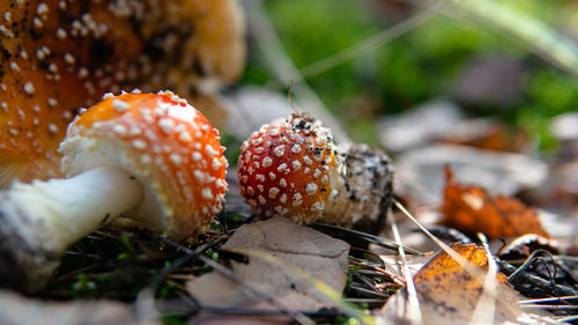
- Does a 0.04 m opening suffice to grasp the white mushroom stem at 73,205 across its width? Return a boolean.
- True
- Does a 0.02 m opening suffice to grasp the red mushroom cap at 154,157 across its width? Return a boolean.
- False
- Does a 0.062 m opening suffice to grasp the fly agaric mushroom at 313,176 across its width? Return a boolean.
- True
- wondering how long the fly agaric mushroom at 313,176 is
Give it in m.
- 0.055 m
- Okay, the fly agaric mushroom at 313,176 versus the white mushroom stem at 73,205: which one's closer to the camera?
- The white mushroom stem
